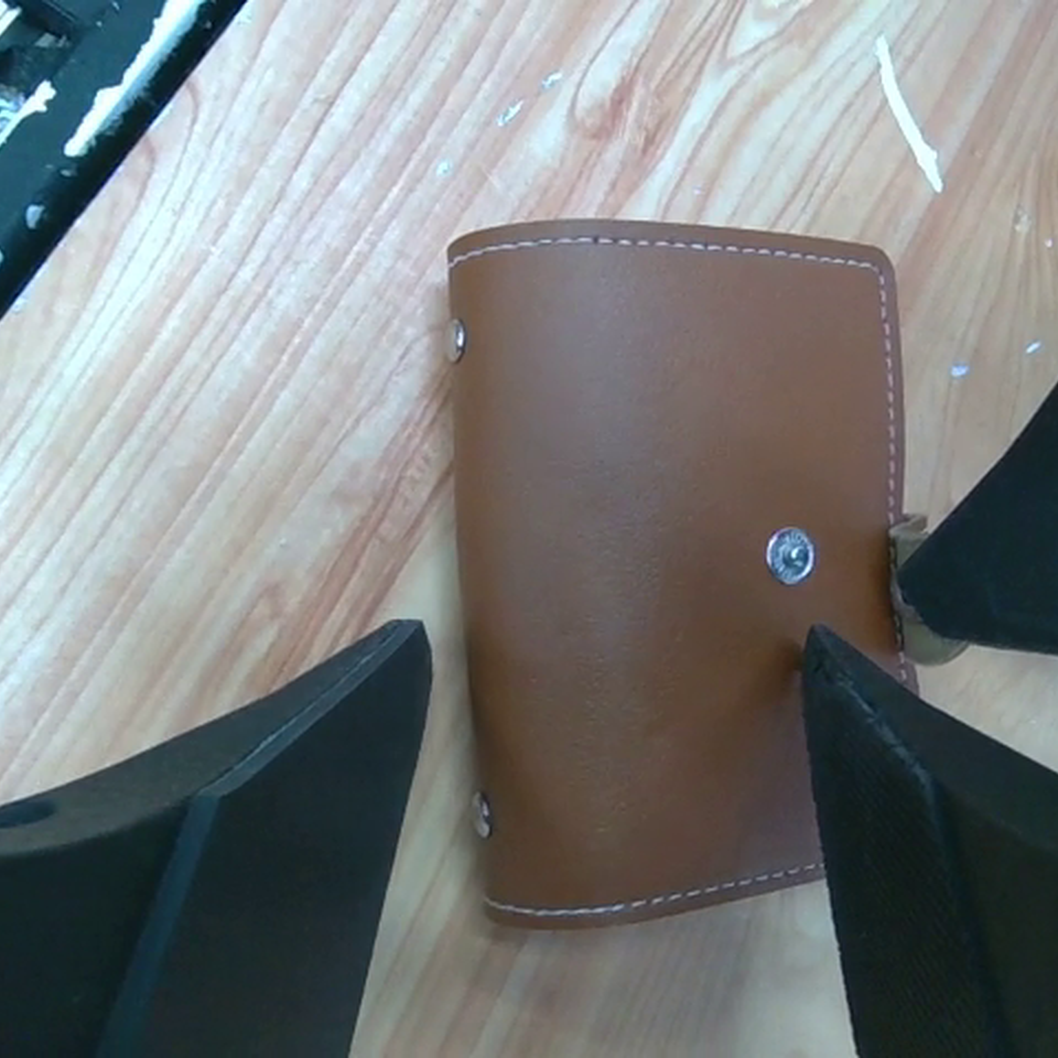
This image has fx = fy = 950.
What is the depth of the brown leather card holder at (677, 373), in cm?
15.2
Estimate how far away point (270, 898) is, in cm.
9.2
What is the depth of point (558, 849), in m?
0.14
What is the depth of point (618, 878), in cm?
14.6
